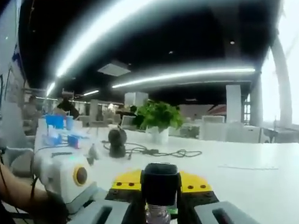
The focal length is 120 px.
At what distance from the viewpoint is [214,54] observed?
2.577 metres

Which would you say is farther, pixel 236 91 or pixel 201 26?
pixel 236 91

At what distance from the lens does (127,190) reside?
7.6 cm

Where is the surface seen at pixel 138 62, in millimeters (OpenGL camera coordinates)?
(-355, 1447, -3441)

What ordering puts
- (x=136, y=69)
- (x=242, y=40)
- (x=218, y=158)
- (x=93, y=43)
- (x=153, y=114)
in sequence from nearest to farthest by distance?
1. (x=218, y=158)
2. (x=153, y=114)
3. (x=242, y=40)
4. (x=93, y=43)
5. (x=136, y=69)

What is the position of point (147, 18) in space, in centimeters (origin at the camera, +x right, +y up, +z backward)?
(-10.5, 167.9, -179.3)

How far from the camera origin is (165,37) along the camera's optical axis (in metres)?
2.303

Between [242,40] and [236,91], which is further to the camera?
[236,91]

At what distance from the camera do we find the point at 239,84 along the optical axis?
3.629m

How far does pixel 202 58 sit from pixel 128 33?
6.437ft

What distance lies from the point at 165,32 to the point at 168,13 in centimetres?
52.5

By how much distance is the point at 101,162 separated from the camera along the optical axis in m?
0.465

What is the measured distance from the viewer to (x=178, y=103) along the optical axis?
476.7 cm

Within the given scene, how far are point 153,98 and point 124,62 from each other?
6.873ft

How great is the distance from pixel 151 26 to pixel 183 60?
1.463m

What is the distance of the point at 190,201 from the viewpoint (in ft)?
0.199

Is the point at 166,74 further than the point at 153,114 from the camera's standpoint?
Yes

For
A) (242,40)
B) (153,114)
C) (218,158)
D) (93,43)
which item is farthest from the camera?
(93,43)

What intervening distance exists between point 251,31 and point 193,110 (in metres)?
3.594

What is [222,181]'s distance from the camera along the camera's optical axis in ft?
0.977

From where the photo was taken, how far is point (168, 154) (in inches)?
24.88

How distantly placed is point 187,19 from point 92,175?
2.434 meters

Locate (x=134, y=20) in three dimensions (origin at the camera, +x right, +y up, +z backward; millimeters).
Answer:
(-345, 1683, -1844)
